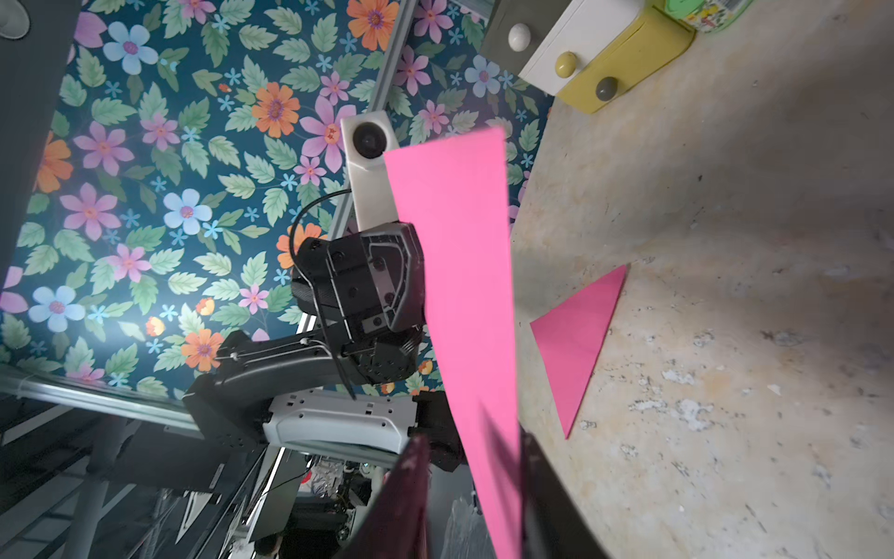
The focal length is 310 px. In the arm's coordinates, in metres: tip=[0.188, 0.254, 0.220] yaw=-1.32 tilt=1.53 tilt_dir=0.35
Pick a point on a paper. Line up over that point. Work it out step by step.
Paper: pixel (569, 330)
Where the gripper would land: right of the picture
Error right in the picture ≈ -0.123 m
Error up in the picture ≈ 0.264 m
Picture right, in the arm's axes = (cos(yaw), sin(yaw)) = (cos(-1.32), sin(-1.32)) = (0.248, -0.969)
Picture up, in the arm's axes = (-sin(yaw), cos(yaw)) = (0.969, 0.248)
Move = error right × picture right + error up × picture up = -0.123 × (0.248, -0.969) + 0.264 × (0.969, 0.248) = (0.225, 0.185) m
New position = tip + move = (0.188, 0.254) + (0.225, 0.185) = (0.413, 0.439) m
Distance to move = √(0.225² + 0.185²) = 0.291 m
Already lined up (within 0.02 m)? 0.291 ≥ 0.02, so no
